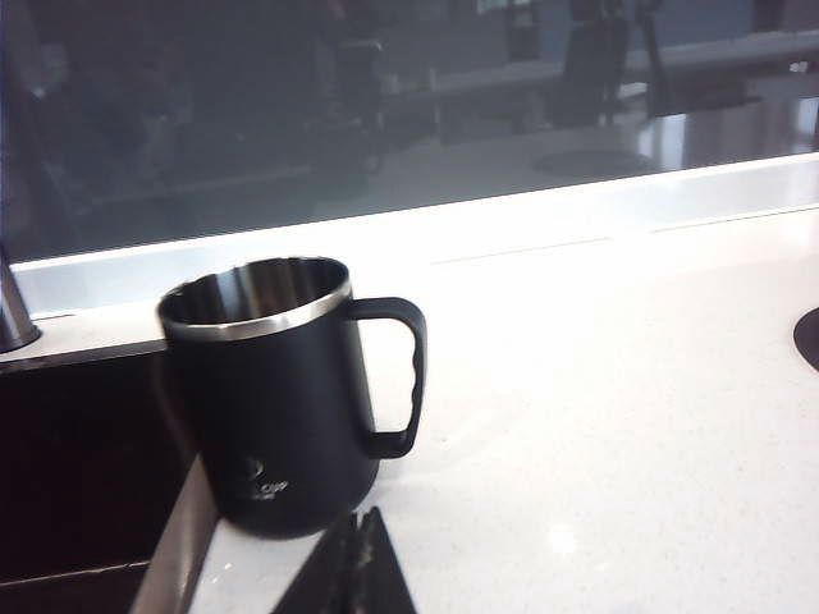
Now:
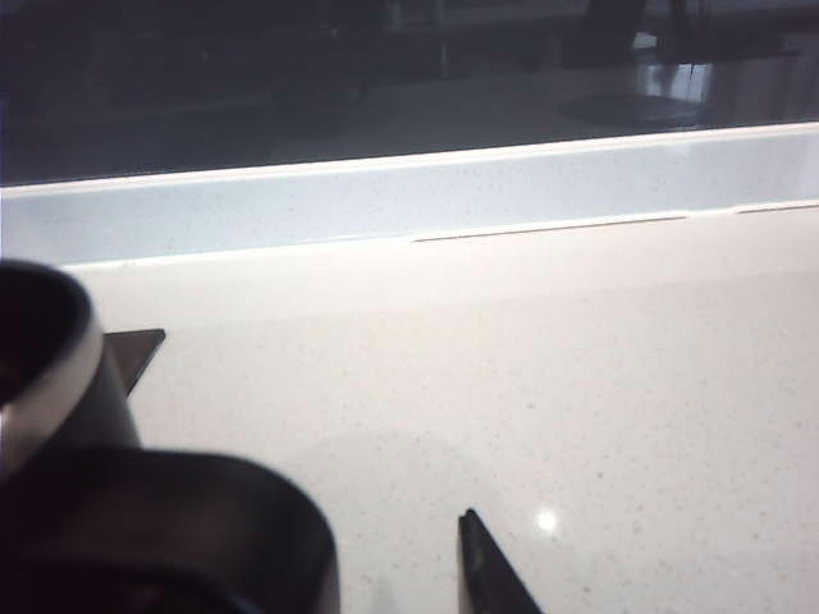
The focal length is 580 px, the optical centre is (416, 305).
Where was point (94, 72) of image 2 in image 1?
[209, 166]
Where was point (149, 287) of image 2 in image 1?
hidden
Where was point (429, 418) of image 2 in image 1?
[441, 351]
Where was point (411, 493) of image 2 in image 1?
[434, 380]
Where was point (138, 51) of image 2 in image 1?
[238, 152]
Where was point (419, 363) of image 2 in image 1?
[433, 328]
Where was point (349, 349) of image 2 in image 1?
[390, 325]
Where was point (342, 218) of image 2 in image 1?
[373, 251]
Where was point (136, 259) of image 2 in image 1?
hidden
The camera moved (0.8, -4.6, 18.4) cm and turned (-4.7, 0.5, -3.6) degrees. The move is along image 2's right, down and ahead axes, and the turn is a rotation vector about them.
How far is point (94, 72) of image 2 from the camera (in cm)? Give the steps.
In image 1: (209, 166)
Lens distortion: small
Corrected for the turn = (209, 166) rotated by (4.7, -0.5, 3.6) degrees = (209, 101)
Shift in x = 209 - 94 = 115 px
Pixels from centre = 209 - 416 = -207 px
Depth = (focal length * move right - pixels from centre * move ahead) / shift = (580 * 0.8 - (-207) * 18.4) / 115 = (464 - (-3808.8)) / 115 = 4272.8 / 115 = 37.2 cm
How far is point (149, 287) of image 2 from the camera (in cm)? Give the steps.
In image 1: hidden, so can't triangulate
Depth ≈ 36.7 cm
